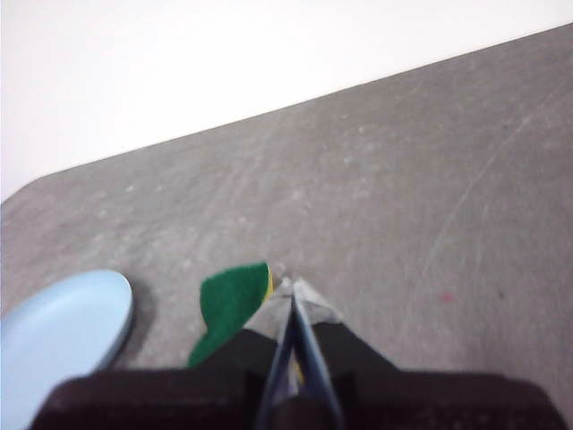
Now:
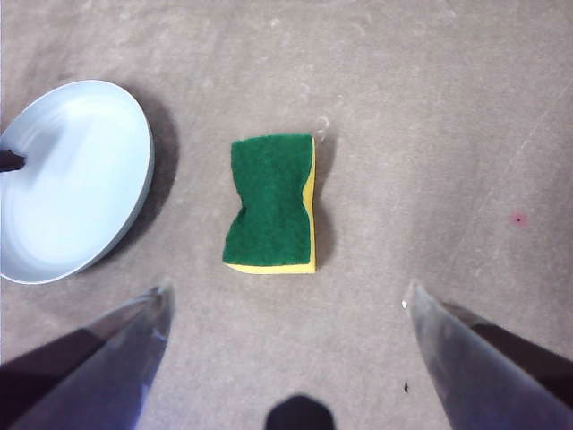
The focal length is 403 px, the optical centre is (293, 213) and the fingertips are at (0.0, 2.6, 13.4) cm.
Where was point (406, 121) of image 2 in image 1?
[343, 254]
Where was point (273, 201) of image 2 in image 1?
[235, 312]
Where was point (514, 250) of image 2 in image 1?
[449, 321]
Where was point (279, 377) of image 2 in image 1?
out of view
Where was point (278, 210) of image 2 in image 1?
[239, 318]
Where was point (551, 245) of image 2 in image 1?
[479, 309]
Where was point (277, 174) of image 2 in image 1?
[238, 292]
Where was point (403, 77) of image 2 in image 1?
[338, 230]
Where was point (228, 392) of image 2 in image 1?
out of view
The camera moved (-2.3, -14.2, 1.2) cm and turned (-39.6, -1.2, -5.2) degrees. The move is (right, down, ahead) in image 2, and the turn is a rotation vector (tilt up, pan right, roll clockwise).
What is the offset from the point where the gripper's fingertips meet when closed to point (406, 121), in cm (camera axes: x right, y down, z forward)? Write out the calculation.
Match in image 1: (343, 254)
Lens distortion: small
With the camera's turn undone = (343, 254) rotated by (39.6, 1.2, 5.2) degrees = (373, -50)
Parallax in y = -50 - 121 = -171 px
Pixels from centre = -50 - 213 = -263 px
Depth = (focal length · move down - pixels from centre · move ahead) / parallax = (403 · (-14.2) - (-263) · 1.2) / (-171) = (-5722.6 - (-315.6)) / (-171) = -5407 / (-171) = 31.6 cm
Right of the camera = (x - centre x) · depth / focal length = (406 - 293) · 31.6 / 403 = 8.9 cm
Down from the camera = (y - centre y) · depth / focal length = (121 - 213) · 31.6 / 403 = -7.2 cm
Offset = (right, down, depth) - fingertips = (8.9, -7.2, 31.6) - (0.0, 2.6, 13.4) = (8.9, -9.8, 18.2) cm
Between the fingers? no
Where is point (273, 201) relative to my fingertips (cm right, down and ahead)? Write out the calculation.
Match in image 1: (235, 312)
Lens distortion: small
With the camera's turn undone = (235, 312) rotated by (39.6, 1.2, 5.2) degrees = (244, 13)
Parallax in y = 13 - 201 = -188 px
Pixels from centre = 13 - 213 = -200 px
Depth = (focal length · move down - pixels from centre · move ahead) / parallax = (403 · (-14.2) - (-200) · 1.2) / (-188) = (-5722.6 - (-240)) / (-188) = -5482.6 / (-188) = 29.2 cm
Right of the camera = (x - centre x) · depth / focal length = (273 - 293) · 29.2 / 403 = -1.4 cm
Down from the camera = (y - centre y) · depth / focal length = (201 - 213) · 29.2 / 403 = -0.9 cm
Offset = (right, down, depth) - fingertips = (-1.4, -0.9, 29.2) - (0.0, 2.6, 13.4) = (-1.4, -3.5, 15.8) cm
Between the fingers? no
